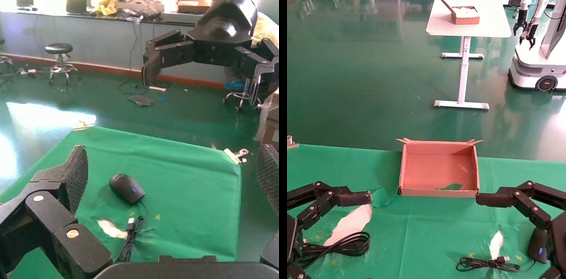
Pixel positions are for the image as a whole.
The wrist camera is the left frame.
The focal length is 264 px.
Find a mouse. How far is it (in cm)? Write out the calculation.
Location: (126, 188)
Edge pixels: (118, 197), (134, 180)
Apparent span = √((134 − 118)² + (197 − 180)²) = 23 px
Actual span ≈ 5.9 cm
Depth = focal length × actual span / apparent span = 264 × 5.9 / 23 = 67.7 cm
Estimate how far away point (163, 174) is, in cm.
75.0
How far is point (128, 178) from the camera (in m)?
0.69
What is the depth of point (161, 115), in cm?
294.1
